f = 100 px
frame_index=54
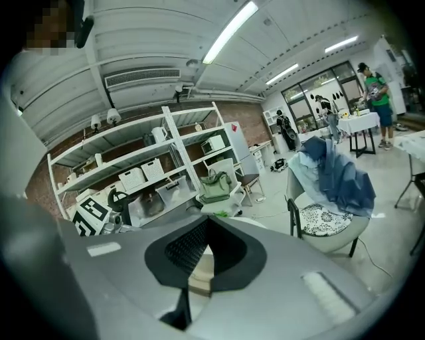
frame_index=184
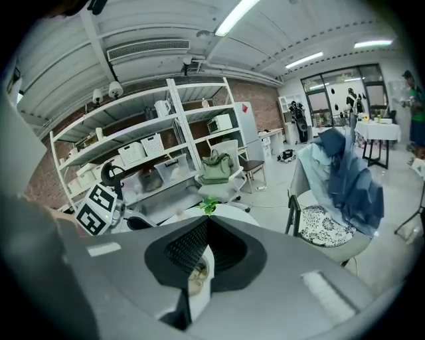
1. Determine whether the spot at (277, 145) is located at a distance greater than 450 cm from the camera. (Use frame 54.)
no
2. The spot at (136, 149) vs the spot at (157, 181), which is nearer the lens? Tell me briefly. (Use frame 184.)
Looks like the spot at (136, 149).
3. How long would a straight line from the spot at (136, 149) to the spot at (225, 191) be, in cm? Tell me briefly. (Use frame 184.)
113 cm
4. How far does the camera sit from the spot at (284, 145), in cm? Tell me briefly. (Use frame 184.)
About 326 cm.
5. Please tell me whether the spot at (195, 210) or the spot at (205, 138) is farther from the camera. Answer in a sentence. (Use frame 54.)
The spot at (205, 138) is further.
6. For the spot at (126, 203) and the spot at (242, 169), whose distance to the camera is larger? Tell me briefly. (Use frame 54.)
The spot at (242, 169).
